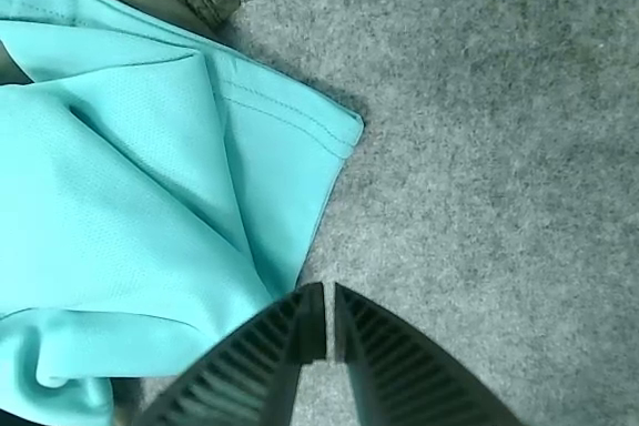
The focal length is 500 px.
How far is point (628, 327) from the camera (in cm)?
18.9
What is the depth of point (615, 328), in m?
0.190
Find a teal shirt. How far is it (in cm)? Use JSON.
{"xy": [171, 168], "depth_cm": 16.6}
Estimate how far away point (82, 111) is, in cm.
16.2
